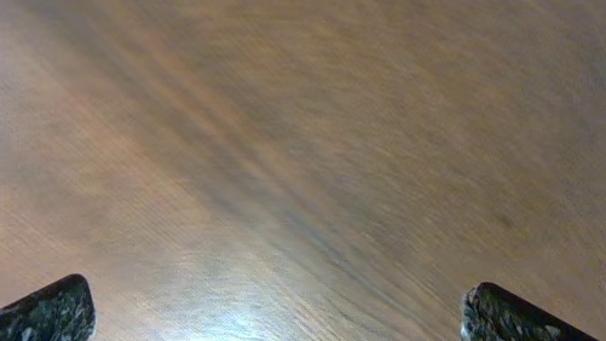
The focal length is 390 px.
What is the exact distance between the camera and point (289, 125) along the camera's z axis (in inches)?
6.11

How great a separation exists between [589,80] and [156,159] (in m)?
0.194

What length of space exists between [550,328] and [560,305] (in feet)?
0.572

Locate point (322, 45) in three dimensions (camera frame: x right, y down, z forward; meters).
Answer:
(0.007, -0.048, 0.150)

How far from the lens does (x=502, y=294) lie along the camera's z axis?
0.288ft

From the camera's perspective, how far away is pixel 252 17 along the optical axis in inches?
5.57

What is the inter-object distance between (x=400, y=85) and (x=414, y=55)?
0.043ft

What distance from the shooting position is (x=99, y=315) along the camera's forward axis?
0.158m

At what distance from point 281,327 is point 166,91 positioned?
11.4cm

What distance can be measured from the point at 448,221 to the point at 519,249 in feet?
0.149

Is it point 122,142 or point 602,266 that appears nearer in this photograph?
point 122,142

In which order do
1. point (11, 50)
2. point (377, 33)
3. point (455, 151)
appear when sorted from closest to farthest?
point (11, 50)
point (377, 33)
point (455, 151)

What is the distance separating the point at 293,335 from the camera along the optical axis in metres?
0.181

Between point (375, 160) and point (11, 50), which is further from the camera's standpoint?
point (375, 160)

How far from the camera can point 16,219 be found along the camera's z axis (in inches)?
5.54

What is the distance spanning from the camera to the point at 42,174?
13.9cm

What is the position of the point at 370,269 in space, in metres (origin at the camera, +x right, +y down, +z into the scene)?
(0.031, 0.045, 0.181)

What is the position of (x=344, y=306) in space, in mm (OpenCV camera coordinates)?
(19, 63, 183)

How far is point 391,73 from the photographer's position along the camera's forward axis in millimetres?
159

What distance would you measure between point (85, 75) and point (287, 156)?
0.079 metres

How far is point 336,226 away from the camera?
0.172m

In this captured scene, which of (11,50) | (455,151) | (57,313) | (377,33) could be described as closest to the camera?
(57,313)
